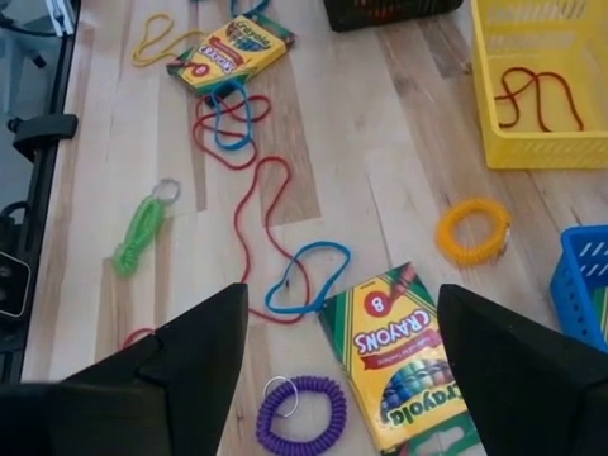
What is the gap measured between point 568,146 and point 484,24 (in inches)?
5.67

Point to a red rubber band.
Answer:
[538, 98]

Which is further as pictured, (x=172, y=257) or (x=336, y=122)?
(x=336, y=122)

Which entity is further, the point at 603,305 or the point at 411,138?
the point at 411,138

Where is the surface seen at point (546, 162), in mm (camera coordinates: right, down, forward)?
(180, -48, 303)

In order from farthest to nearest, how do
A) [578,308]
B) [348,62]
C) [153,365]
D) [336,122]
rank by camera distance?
[348,62], [336,122], [578,308], [153,365]

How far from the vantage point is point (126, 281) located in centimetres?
31.6

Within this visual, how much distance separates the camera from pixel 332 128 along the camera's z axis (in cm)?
36.2

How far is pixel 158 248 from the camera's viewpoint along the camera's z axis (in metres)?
0.327

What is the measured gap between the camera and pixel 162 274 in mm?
316

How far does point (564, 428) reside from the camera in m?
0.061

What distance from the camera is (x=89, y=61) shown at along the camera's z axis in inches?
17.48

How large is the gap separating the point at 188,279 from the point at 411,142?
21.2cm

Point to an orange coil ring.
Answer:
(470, 233)

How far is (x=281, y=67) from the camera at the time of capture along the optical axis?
0.404 metres

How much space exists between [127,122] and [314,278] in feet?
0.800

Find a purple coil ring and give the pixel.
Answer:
[300,414]

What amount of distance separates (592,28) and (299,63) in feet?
0.828

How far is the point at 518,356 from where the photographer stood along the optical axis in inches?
2.80

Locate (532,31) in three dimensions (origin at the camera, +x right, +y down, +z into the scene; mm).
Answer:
(199, -171, 355)
